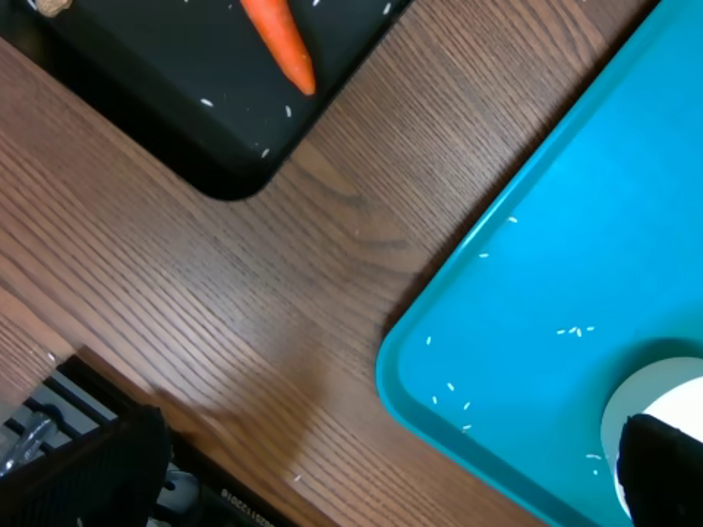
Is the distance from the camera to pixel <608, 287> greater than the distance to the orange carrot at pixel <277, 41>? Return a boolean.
true
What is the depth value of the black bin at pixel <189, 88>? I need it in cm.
27.4 cm
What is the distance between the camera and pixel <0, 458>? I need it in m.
0.319 m
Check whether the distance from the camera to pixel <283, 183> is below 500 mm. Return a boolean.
true
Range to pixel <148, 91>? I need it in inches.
10.8 in
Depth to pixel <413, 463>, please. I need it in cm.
33.2 cm
